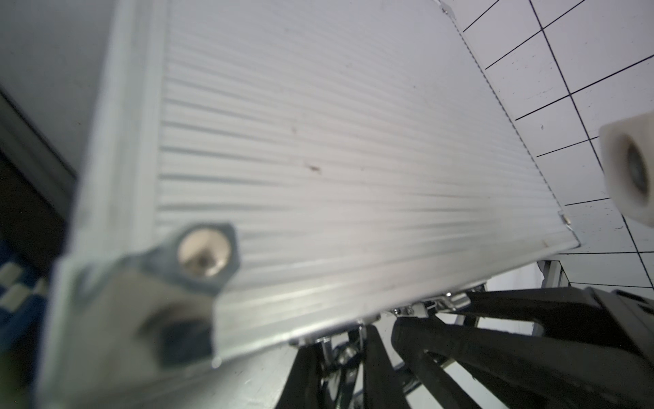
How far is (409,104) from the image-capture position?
0.302 ft

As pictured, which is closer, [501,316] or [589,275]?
[501,316]

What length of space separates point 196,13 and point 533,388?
149 mm

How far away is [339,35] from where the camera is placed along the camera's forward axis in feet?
0.275

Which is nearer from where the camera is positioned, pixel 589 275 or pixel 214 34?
pixel 214 34

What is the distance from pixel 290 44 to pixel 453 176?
74mm

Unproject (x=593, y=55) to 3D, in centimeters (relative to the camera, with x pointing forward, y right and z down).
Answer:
(26.4, 29.8, -16.3)

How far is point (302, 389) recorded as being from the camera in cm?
6.1

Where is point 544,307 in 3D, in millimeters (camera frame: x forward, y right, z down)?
(103, 94, 43)

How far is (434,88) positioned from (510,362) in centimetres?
10.6

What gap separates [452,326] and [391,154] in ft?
0.244

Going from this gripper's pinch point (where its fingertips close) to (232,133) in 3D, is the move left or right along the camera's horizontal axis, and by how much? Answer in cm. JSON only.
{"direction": "left", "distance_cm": 2.3}

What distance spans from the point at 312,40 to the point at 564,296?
0.480 ft

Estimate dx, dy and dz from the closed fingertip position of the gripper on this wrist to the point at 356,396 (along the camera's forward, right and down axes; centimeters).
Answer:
(-3.6, 0.5, -0.4)

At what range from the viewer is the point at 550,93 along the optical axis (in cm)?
30.3

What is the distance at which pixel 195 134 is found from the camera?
0.157ft

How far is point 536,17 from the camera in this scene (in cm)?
28.2

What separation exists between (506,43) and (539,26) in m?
0.034

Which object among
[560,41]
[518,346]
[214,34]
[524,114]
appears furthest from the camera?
[524,114]

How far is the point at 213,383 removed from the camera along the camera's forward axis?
107mm

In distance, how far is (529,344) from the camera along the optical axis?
8.1cm

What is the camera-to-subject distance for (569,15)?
0.263 m

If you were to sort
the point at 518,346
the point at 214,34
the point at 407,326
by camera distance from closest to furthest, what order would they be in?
the point at 214,34 → the point at 518,346 → the point at 407,326

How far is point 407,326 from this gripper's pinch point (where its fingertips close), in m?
0.033

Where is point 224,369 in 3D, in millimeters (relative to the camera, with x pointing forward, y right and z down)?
(110, -54, 74)

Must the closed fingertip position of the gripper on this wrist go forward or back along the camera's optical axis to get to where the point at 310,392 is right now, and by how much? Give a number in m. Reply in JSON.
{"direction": "back", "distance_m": 0.034}

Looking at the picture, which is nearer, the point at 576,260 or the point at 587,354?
the point at 587,354
